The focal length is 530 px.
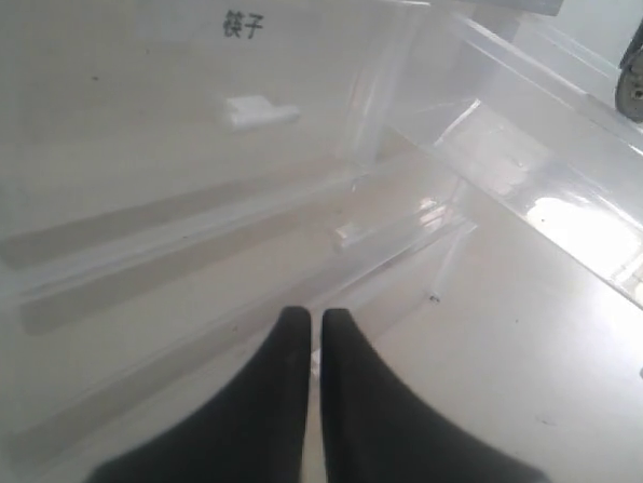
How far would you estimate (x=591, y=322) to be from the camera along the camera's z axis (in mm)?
452

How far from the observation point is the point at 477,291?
44.9 cm

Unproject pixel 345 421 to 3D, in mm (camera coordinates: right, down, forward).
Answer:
(3, 23, 70)

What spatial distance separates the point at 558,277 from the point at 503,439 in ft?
0.749

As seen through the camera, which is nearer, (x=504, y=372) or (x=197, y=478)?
(x=197, y=478)

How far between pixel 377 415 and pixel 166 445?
2.7 centimetres

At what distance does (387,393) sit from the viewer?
7.9 centimetres

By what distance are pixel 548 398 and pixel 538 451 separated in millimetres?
50

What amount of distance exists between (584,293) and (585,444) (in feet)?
0.617

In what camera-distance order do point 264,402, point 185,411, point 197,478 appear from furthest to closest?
point 185,411, point 264,402, point 197,478

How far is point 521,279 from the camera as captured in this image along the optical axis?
48.2 cm

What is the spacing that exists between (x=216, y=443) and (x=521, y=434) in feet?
1.013

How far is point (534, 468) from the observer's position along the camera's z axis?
0.311 meters

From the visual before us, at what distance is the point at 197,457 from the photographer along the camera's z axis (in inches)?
2.45

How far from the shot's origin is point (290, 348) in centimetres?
9.7

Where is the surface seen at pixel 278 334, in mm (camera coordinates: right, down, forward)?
(-8, 17, 101)

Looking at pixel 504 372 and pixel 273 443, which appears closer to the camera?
pixel 273 443

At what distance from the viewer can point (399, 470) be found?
0.055 metres

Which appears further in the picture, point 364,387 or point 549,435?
point 549,435

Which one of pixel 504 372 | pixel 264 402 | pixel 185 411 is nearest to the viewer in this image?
pixel 264 402

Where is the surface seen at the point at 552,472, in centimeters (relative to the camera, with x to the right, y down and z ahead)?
(13.2, 13.2, 31.1)

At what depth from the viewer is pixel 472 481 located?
2.04 inches

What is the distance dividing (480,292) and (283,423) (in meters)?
0.404
